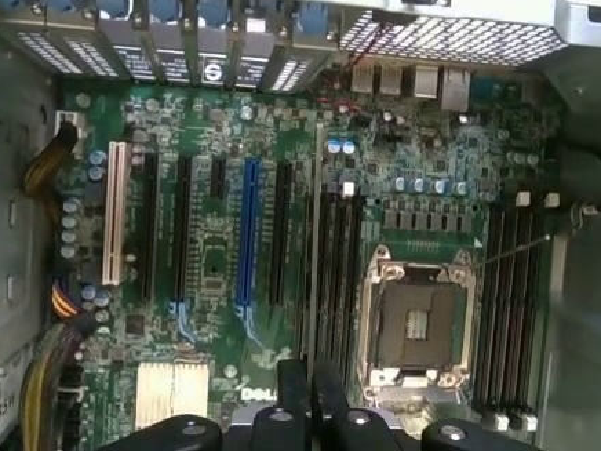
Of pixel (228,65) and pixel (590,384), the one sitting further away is pixel (590,384).
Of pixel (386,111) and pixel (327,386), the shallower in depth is pixel (327,386).
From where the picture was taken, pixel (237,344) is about 0.346 metres away.
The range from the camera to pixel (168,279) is 0.337 metres.
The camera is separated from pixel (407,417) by 0.366 metres.
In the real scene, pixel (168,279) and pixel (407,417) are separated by 0.183 metres, point to point.
